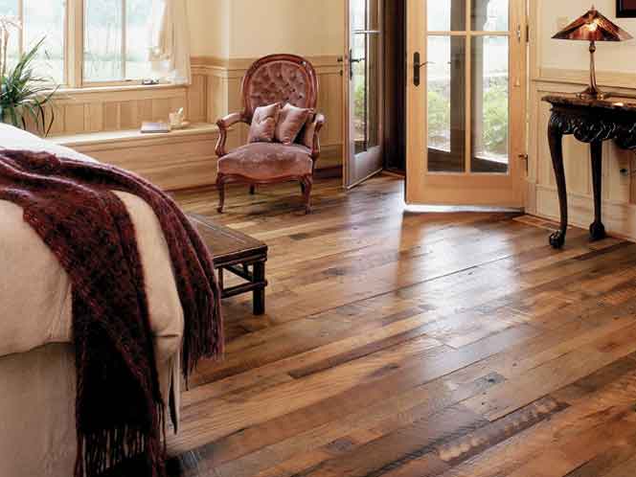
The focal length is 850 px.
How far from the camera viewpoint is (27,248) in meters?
1.98

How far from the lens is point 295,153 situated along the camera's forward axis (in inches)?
212

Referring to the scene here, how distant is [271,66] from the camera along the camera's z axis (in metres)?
5.96

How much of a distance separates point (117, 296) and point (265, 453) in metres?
0.70

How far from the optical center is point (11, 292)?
6.42 feet

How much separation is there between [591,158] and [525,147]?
2.14 ft

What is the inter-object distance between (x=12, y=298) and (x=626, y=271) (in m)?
3.15

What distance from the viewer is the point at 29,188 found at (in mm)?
2167

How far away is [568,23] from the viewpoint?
4912 mm

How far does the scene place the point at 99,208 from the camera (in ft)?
6.88

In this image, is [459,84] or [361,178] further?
[361,178]

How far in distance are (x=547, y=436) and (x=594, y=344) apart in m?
0.84

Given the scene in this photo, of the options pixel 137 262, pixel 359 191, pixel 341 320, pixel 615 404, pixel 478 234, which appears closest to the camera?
pixel 137 262

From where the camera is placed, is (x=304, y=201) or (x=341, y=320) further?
(x=304, y=201)

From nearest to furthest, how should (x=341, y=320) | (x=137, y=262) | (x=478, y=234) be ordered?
(x=137, y=262) < (x=341, y=320) < (x=478, y=234)

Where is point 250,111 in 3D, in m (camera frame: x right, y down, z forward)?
(-0.47, -0.88, 5.89)

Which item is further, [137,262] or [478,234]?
[478,234]

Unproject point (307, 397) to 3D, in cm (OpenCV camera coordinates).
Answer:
(-3, 53, 281)

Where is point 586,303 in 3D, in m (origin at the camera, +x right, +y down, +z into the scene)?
(1.18, 0.29, 3.72)

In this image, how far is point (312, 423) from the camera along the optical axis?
263cm

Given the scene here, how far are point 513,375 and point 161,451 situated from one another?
1.33 m

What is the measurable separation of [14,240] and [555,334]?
2185 mm

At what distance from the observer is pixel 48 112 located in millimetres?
6021
